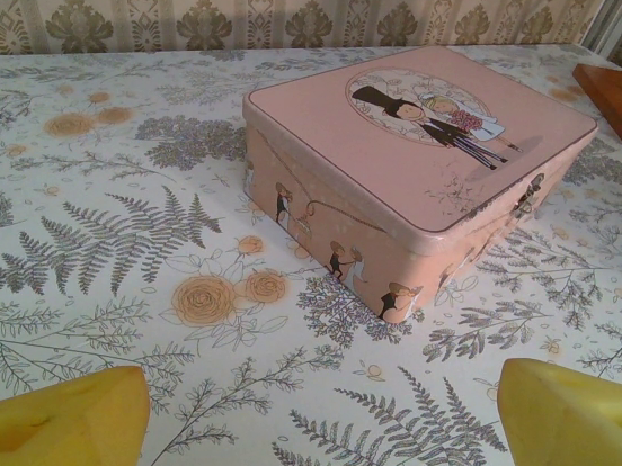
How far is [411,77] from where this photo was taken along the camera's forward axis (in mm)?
370

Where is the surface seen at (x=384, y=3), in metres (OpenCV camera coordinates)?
(0.104, -0.324, 0.609)

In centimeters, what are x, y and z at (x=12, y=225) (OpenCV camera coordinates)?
(-21.1, -0.5, 30.9)

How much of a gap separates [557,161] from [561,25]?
608mm

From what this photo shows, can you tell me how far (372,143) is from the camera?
0.288 meters

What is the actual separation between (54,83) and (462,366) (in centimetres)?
46.7

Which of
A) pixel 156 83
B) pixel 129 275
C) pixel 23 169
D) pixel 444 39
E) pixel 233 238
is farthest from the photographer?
pixel 444 39

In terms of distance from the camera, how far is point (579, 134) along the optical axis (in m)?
0.337

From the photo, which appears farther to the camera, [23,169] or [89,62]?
[89,62]

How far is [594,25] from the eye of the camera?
776mm

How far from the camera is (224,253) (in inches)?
12.45

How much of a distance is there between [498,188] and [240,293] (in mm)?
179

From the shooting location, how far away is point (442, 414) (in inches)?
9.91

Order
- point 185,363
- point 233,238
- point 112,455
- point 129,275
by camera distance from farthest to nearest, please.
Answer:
point 233,238 > point 129,275 > point 185,363 > point 112,455

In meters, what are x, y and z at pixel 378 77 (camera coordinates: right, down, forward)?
(0.056, -0.130, 0.361)

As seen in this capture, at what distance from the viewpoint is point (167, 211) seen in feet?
1.114

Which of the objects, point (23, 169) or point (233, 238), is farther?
point (23, 169)

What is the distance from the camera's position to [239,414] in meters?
0.237

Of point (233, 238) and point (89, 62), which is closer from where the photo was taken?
point (233, 238)

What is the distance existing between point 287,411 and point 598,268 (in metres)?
0.284

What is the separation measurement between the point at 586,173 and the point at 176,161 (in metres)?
0.421

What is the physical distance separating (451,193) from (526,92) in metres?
0.189

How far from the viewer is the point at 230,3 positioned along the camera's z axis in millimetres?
537
